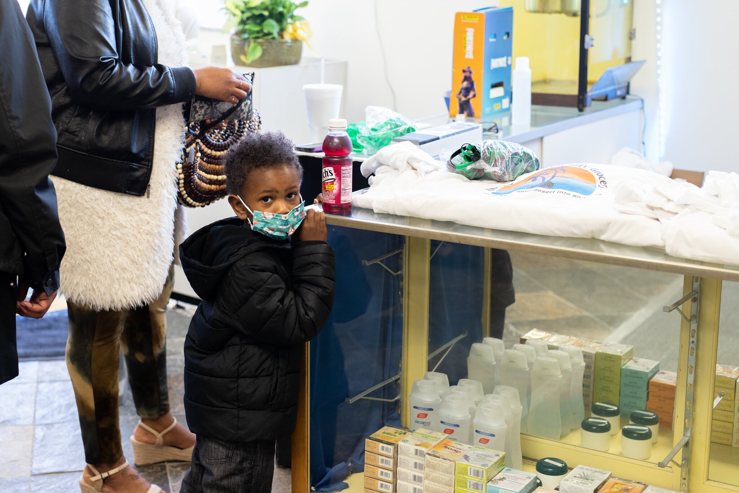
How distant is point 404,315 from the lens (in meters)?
1.89

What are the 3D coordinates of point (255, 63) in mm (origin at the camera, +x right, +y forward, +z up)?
(-477, 3195, 768)

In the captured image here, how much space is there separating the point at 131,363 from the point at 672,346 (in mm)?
1497

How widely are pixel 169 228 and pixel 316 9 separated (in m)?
2.32

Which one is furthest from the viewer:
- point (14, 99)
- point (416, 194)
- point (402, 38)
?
point (402, 38)

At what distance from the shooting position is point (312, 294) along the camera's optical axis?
1.49 metres

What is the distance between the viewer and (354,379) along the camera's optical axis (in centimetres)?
181

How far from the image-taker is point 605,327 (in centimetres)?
173

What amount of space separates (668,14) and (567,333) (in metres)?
1.92

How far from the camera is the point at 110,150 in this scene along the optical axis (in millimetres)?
1747

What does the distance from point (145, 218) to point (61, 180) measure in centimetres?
21

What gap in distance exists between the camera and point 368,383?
185cm

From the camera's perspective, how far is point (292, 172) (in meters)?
1.52

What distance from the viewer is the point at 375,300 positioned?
5.94 feet

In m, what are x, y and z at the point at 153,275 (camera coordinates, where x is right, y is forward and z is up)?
(-0.53, 1.86, -0.07)

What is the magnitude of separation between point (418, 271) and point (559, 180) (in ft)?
1.55

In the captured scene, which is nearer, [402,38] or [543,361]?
[543,361]

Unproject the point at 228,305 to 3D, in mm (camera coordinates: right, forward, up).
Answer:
(-278, 1500, -116)

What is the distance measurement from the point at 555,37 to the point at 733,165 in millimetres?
899

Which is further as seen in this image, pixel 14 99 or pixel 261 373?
pixel 261 373

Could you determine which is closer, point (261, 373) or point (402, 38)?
point (261, 373)

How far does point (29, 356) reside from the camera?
3.11m

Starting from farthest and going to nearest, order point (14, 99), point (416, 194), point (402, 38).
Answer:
point (402, 38) → point (416, 194) → point (14, 99)
